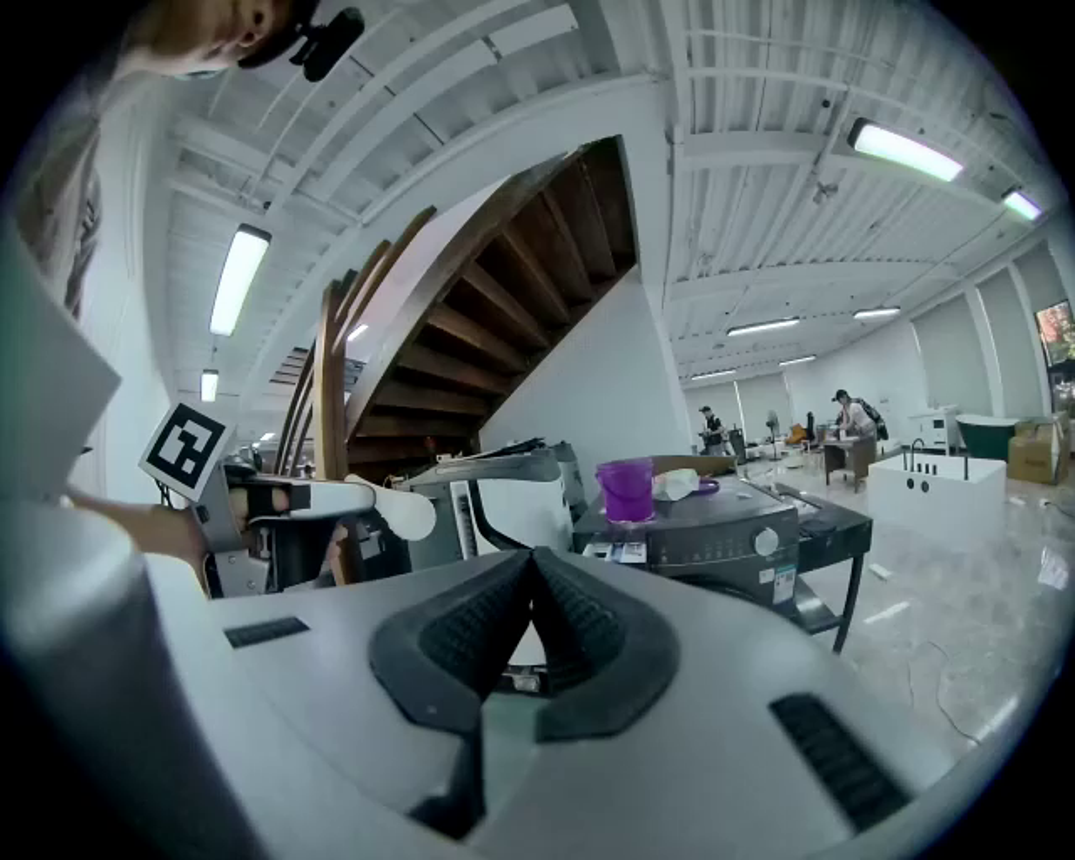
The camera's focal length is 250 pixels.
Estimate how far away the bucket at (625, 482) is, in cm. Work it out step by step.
True span ≈ 13.2 cm
Edges: (604, 491), (651, 490)
Span in pixels = √((651 − 604)² + (491 − 490)²) = 47 px
Depth = focal length × true span ÷ span in pixels = 250 × 13.2 ÷ 47 = 70.2 cm
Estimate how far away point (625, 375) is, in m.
1.99
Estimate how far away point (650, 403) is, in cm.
194.1
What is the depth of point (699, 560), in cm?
52.0
